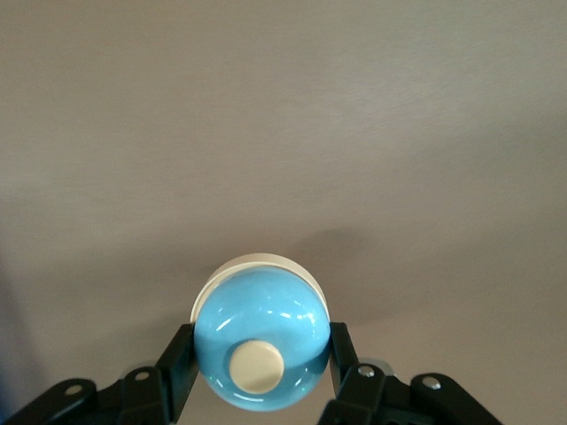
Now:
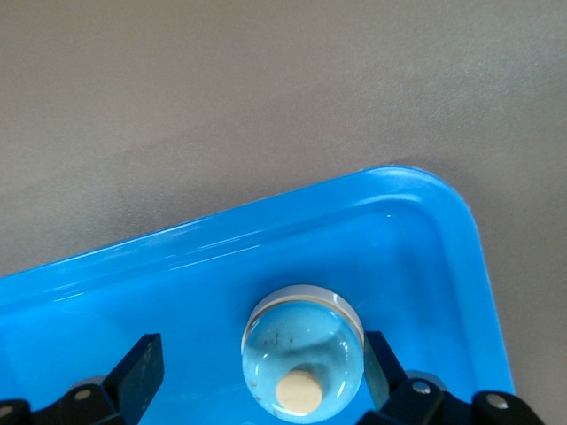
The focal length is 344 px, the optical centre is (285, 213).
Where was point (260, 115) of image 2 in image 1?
out of view
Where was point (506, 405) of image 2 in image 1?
on the gripper
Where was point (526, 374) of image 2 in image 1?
[7, 288]
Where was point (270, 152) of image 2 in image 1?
out of view
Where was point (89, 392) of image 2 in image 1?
on the gripper
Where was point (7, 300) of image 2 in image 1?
out of view
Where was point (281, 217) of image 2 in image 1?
out of view
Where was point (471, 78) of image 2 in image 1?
out of view
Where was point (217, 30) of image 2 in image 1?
out of view
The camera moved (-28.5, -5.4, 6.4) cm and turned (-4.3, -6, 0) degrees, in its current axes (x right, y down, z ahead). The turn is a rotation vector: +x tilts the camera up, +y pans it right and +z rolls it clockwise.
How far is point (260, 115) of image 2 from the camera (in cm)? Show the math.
Match in image 1: out of view, so can't triangulate
Estimated depth ≈ 17.3 cm
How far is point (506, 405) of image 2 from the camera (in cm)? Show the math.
Match in image 1: it moves with the camera, so can't triangulate
Estimated depth ≈ 9.2 cm
